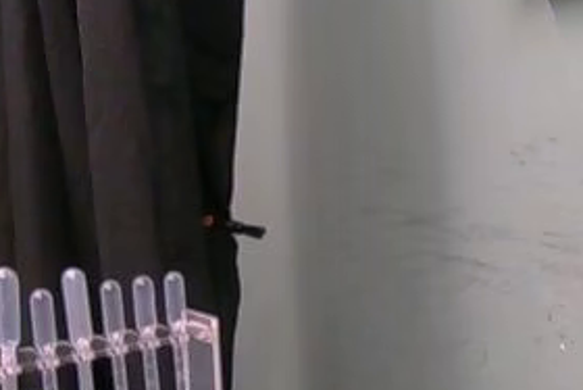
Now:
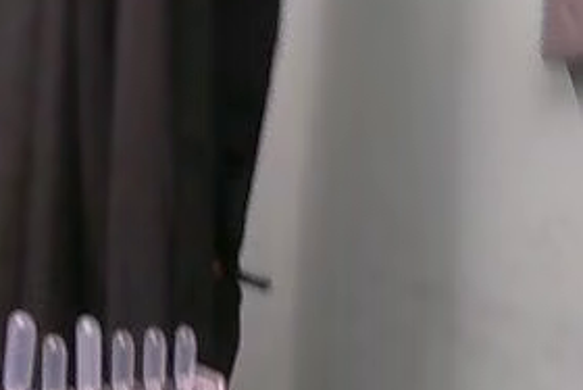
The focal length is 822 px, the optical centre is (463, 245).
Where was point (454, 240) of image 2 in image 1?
[441, 167]
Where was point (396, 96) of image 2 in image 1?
[369, 27]
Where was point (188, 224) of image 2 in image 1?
[170, 174]
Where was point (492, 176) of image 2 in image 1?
[472, 97]
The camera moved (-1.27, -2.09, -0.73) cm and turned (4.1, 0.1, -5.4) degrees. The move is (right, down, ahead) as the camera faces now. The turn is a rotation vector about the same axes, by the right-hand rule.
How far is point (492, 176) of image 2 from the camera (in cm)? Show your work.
Same point in image 1: (472, 97)
Lens distortion: small
With the camera's turn undone = (472, 97) rotated by (-4.1, -0.1, 5.4) degrees = (481, 158)
Disparity in y = 158 − 176 = -18 px
Pixels from centre = 158 − 245 = -87 px
Depth = (focal length × move down − pixels from centre × move ahead) ÷ disparity = (822 × (-2.09) − (-87) × (-0.73)) ÷ (-18) = (-1717.98 − 63.51) ÷ (-18) = -1781.49 ÷ (-18) = 99.0 cm
